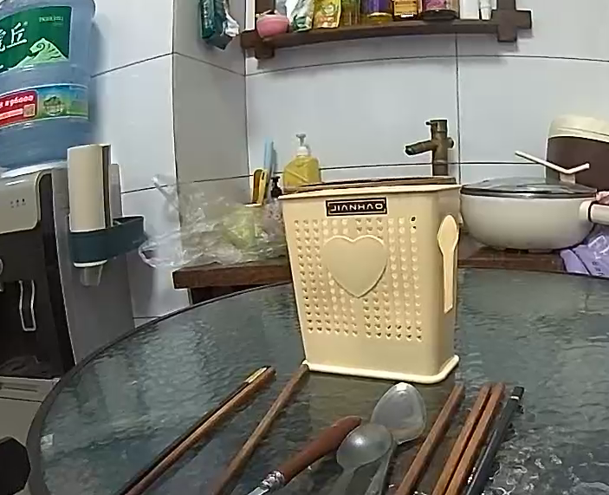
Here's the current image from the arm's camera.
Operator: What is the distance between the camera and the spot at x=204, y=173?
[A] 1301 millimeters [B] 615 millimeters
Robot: A
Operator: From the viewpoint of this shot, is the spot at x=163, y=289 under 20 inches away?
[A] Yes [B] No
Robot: B
